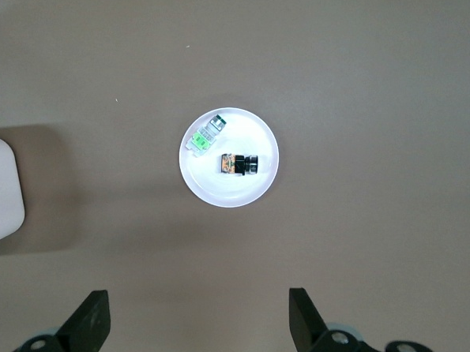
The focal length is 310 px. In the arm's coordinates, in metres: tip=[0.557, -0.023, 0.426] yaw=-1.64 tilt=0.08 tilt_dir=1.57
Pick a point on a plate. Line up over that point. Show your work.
Plate: at (246, 135)
Going straight down, the gripper lands at: (228, 187)
Offset right in the picture ≈ 0.034 m
Offset up in the picture ≈ 0.099 m
Picture right, in the arm's axes = (cos(yaw), sin(yaw)) = (cos(-1.64), sin(-1.64)) = (-0.069, -0.998)
Picture up, in the arm's axes = (-sin(yaw), cos(yaw)) = (0.998, -0.069)
Move = offset right * picture right + offset up * picture up = 0.034 * (-0.069, -0.998) + 0.099 * (0.998, -0.069) = (0.096, -0.041) m
Goal = tip + move = (0.557, -0.023) + (0.096, -0.041) = (0.653, -0.064) m
Length of the move = sqrt(0.096^2 + (-0.041)^2) = 0.104 m
Lined up before moving (within 0.02 m)? 0.104 >= 0.02, so no
